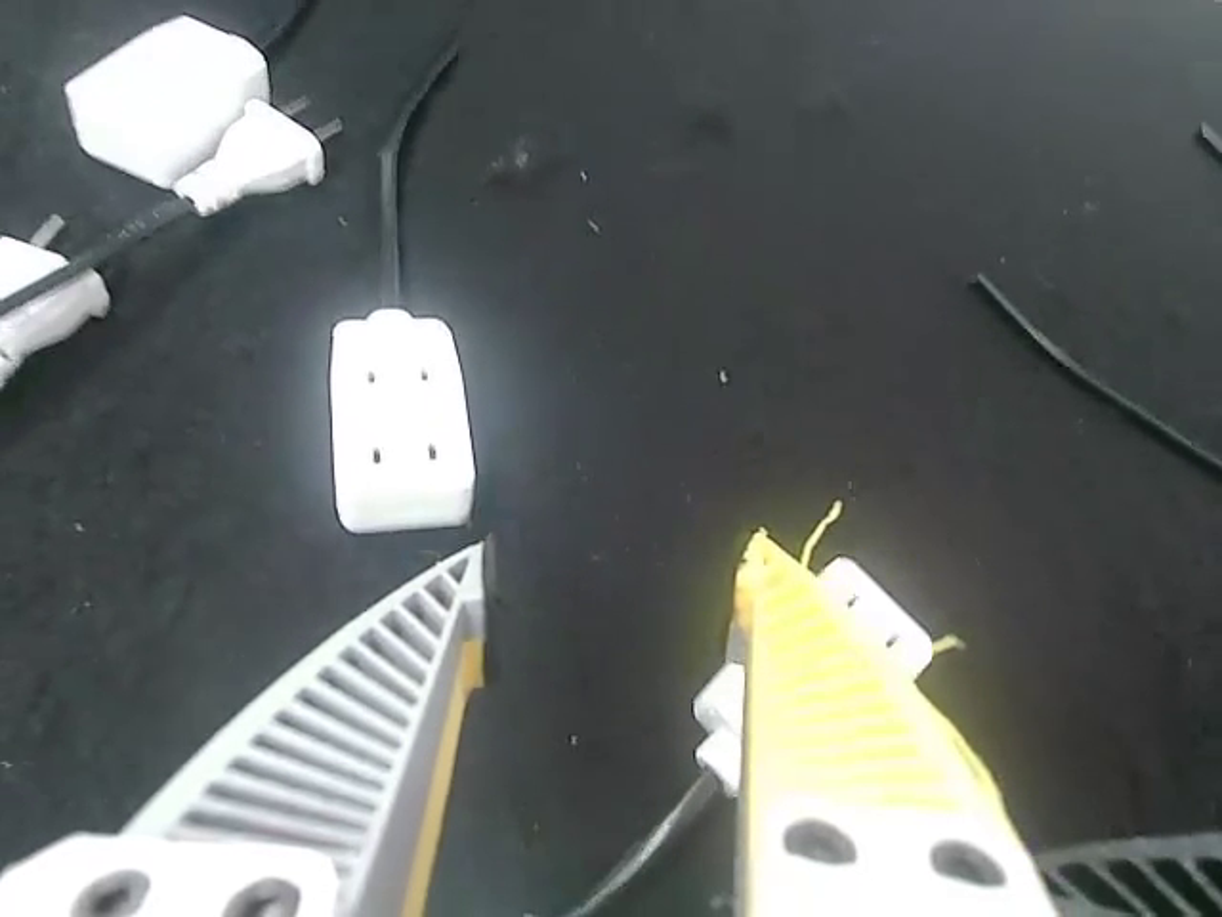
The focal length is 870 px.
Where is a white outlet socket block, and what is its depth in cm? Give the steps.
Location: (401, 428)
Opposite edges: (333, 423), (467, 417)
Span in the image = √((467 − 333)² + (423 − 417)²) = 134 px
Actual span ≈ 3.0 cm
Distance = focal length × actual span ÷ span in the image = 870 × 3.0 ÷ 134 = 19.5 cm
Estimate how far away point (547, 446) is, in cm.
23.1
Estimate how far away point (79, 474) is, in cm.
19.8
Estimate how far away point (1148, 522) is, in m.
0.263
